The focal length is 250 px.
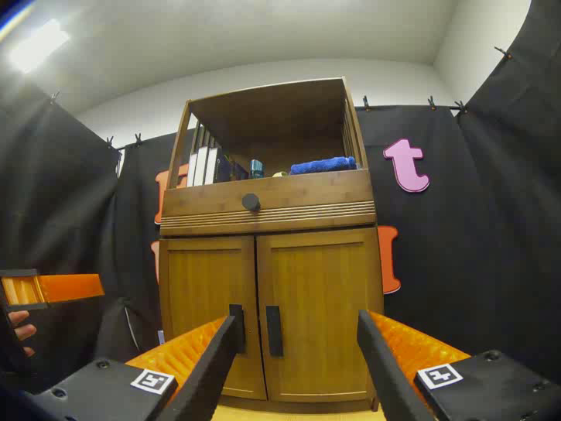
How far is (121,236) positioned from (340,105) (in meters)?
1.281

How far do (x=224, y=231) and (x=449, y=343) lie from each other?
104.1cm

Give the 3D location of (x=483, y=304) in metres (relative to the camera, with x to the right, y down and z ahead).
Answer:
(0.863, 0.462, 0.722)

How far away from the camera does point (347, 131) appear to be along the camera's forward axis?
814mm

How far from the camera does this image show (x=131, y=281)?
3.495 ft

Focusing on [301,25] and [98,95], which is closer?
[301,25]

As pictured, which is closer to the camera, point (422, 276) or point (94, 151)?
point (422, 276)

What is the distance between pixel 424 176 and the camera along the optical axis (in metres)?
0.948

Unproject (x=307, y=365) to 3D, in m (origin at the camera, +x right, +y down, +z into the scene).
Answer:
(0.058, 0.409, 0.469)

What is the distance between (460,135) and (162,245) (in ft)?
4.569

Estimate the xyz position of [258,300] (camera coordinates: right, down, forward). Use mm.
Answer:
(-55, 241, 549)

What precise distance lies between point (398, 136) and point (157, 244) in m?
1.308

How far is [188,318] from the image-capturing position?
1.823ft

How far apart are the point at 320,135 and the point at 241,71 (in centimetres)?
167.5

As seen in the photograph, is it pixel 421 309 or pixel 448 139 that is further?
pixel 448 139

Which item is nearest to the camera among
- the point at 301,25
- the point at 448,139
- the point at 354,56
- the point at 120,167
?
the point at 448,139

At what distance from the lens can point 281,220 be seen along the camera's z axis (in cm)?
57.7

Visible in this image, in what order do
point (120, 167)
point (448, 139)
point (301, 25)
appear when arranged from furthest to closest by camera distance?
point (301, 25) > point (120, 167) > point (448, 139)

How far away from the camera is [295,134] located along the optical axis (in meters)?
1.034

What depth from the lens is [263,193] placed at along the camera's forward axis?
60.8cm

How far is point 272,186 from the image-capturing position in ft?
2.001

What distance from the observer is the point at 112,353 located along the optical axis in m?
0.830

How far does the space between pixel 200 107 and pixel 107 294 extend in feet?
3.643
